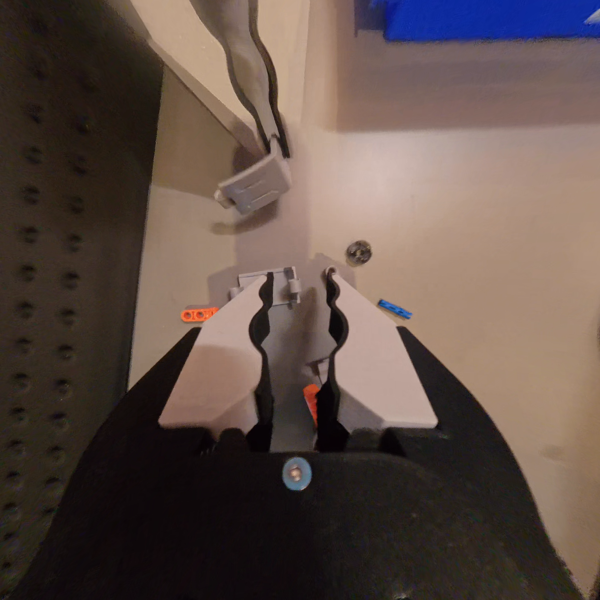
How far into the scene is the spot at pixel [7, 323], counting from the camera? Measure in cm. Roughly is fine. 15 centimetres
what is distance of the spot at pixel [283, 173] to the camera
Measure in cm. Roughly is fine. 13 centimetres
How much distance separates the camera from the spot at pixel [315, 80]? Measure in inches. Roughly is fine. 6 inches
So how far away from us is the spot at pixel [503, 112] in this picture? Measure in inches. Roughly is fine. 7 inches
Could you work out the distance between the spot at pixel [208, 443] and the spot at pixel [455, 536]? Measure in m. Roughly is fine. 0.05 metres
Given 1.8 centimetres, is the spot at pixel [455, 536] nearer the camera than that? no
